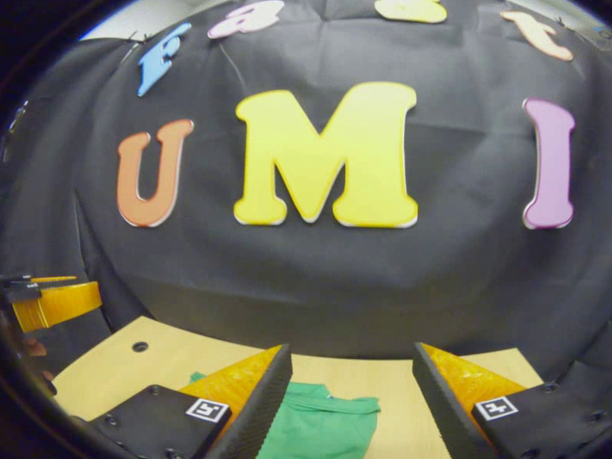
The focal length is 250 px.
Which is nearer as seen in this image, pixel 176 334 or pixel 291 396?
pixel 291 396

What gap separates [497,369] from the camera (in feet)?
1.107

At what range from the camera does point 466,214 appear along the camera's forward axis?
360mm

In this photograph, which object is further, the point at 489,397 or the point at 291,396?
the point at 291,396

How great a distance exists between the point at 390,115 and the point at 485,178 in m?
0.211

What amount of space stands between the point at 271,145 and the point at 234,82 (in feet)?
0.718

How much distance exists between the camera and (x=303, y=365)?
18.65 inches

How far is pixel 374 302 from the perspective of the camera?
1.426ft

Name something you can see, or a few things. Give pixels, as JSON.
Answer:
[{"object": "shirt", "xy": [314, 441]}]

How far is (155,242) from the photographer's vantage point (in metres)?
0.530

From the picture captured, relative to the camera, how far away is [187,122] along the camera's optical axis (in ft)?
1.586

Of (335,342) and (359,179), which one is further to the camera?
(335,342)

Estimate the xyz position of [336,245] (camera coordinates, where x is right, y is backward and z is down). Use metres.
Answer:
(0.053, -0.431, 0.032)

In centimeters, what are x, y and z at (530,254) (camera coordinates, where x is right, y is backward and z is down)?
(42.9, -33.2, 4.8)

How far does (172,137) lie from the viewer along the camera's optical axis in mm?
495

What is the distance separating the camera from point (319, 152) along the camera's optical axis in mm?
419

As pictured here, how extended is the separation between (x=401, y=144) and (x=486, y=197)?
0.184m

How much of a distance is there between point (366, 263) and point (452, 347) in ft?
1.051
